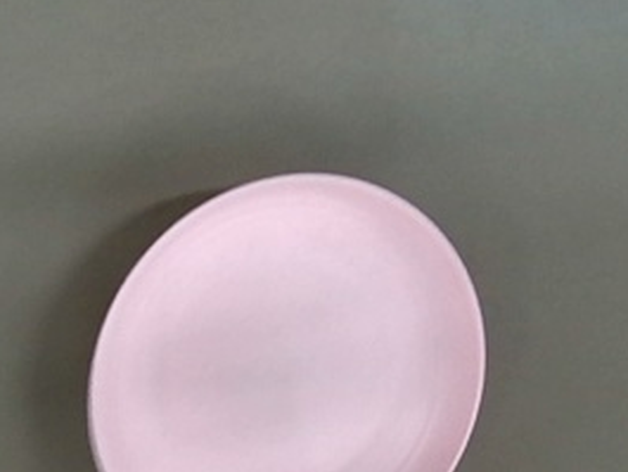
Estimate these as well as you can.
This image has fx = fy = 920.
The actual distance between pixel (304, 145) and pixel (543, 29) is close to 14.5cm.
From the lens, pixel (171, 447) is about 42.2cm away.
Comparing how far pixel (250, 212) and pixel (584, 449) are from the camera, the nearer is pixel (250, 212).
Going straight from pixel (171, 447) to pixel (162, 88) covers 16.2cm.
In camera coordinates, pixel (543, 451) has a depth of 51.9cm.
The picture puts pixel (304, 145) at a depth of 44.7cm.
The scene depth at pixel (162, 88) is 41.8cm.
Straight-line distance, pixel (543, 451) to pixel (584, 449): 2.9cm.
